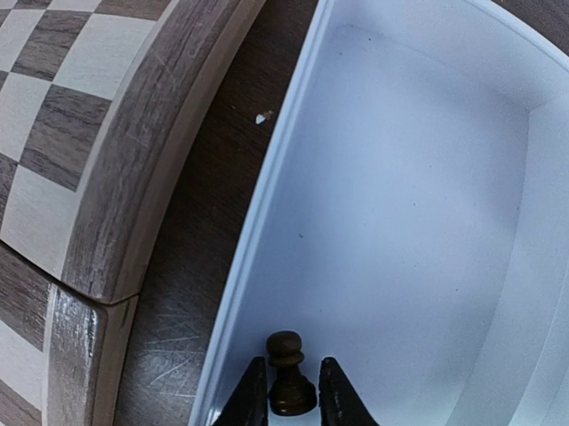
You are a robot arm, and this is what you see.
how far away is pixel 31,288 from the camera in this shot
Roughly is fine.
Approx. 7 cm
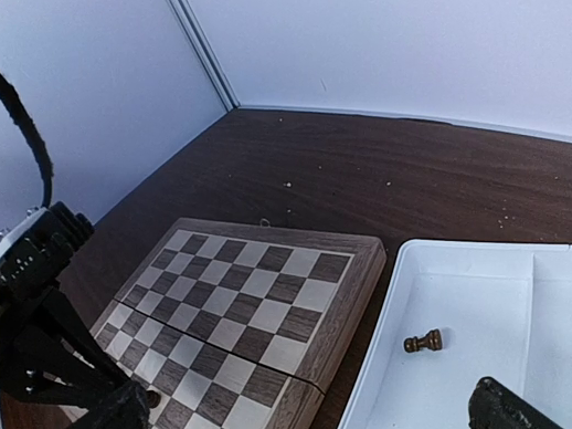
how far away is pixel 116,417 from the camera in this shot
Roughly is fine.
Approx. 8 cm
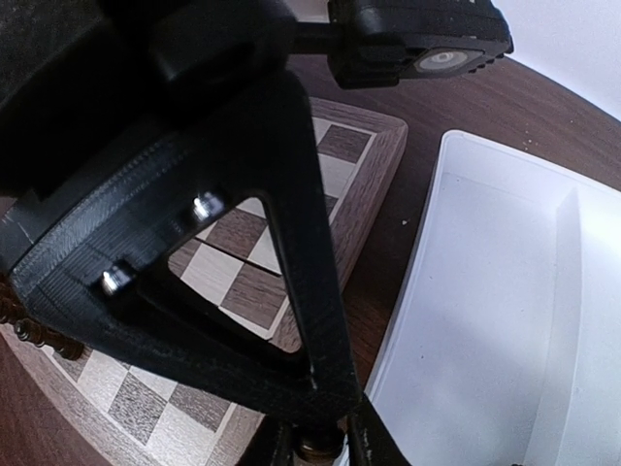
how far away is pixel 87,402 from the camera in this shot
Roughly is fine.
Approx. 14 cm
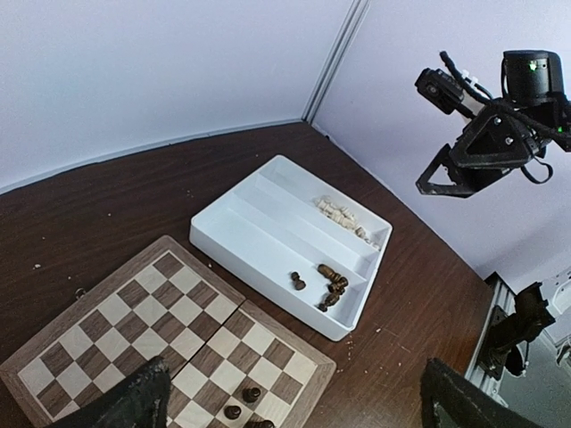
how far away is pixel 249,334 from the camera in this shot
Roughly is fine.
Approx. 34 cm
